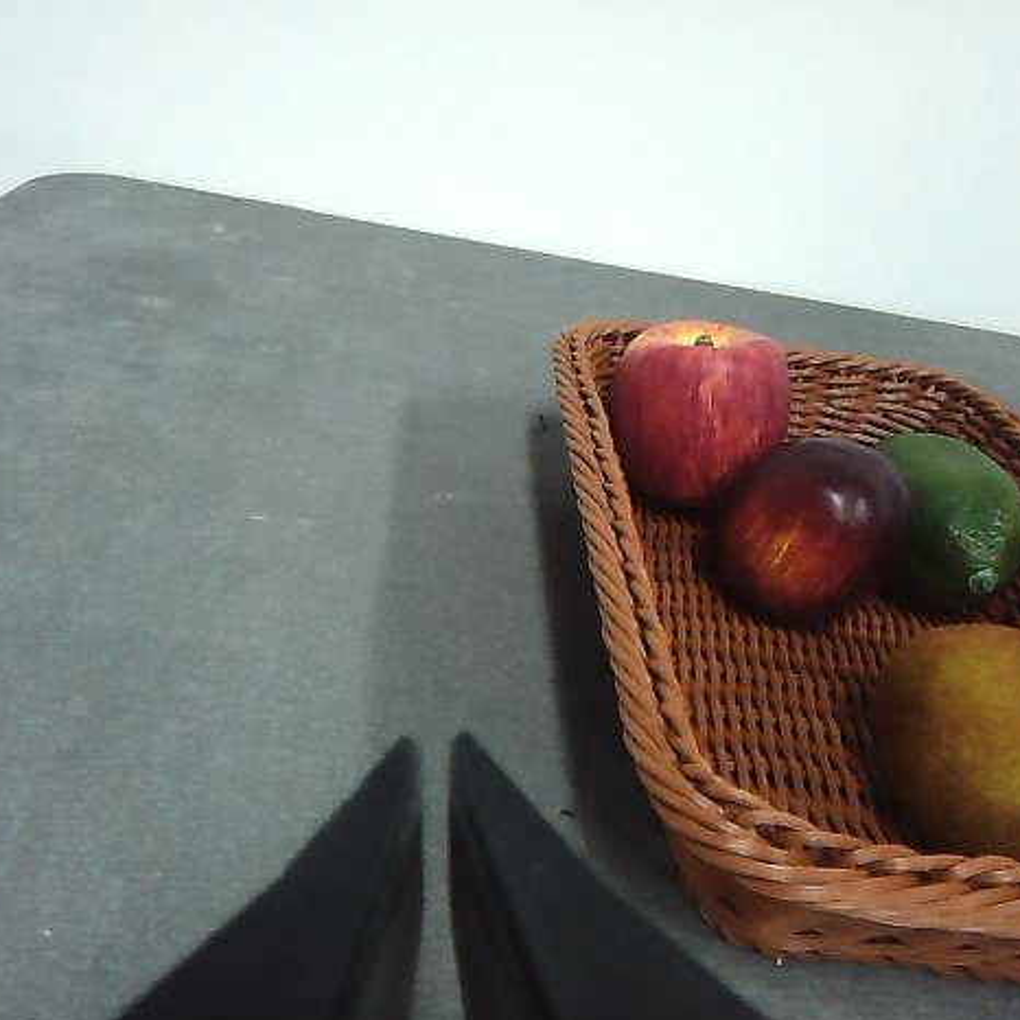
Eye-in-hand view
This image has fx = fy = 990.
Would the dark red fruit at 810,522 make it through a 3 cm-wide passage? no
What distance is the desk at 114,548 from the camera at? ~34.1 cm
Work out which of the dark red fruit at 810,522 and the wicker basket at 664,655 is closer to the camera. the wicker basket
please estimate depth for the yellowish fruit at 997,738 ~24.5 cm
